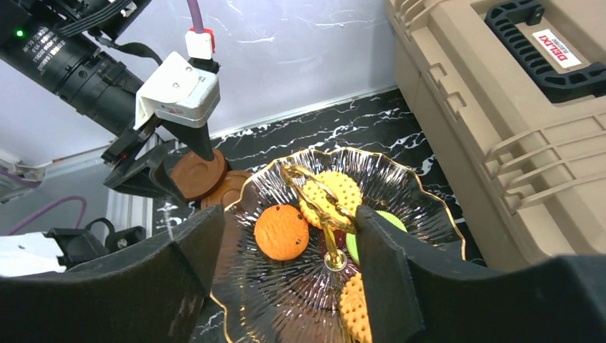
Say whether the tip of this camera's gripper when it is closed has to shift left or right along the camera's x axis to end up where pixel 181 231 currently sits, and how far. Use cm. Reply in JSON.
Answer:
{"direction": "left", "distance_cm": 3.4}

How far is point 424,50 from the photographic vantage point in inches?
15.06

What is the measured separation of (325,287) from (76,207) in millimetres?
581

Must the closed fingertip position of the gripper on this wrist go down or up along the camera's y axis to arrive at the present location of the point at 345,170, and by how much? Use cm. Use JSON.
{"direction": "up", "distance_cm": 2.1}

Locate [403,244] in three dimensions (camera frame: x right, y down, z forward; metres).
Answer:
(0.029, 0.021, 0.091)

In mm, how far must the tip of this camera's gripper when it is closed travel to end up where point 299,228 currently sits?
87

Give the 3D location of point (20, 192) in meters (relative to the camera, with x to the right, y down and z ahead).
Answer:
(-0.567, 0.036, 0.613)

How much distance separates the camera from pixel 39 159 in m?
0.636

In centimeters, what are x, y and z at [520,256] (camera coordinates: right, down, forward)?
(22.4, 8.4, 31.7)

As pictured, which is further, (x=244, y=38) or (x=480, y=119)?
(x=244, y=38)

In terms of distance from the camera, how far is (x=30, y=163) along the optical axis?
637mm

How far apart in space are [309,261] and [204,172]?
0.379 meters

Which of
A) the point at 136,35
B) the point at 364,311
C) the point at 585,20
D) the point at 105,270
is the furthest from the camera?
the point at 136,35

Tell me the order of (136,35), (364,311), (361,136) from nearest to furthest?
(364,311)
(136,35)
(361,136)

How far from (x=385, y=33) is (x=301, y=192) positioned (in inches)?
17.39

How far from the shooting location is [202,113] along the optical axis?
0.236m

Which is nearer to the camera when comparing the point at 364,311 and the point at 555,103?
the point at 364,311

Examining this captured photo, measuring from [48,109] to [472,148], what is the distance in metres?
0.668

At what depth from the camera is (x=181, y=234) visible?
0.329 ft

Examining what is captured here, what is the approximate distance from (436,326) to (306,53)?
0.550 m

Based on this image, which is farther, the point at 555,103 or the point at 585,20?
the point at 585,20

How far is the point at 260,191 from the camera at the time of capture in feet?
0.803

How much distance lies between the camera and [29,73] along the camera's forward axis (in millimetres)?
242

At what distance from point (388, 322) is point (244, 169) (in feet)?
1.619

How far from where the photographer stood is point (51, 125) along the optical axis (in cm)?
57.0

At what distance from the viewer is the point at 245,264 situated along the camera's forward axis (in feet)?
0.719

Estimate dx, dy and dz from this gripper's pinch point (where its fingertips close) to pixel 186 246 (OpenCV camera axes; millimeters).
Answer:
(-30, 6, -50)
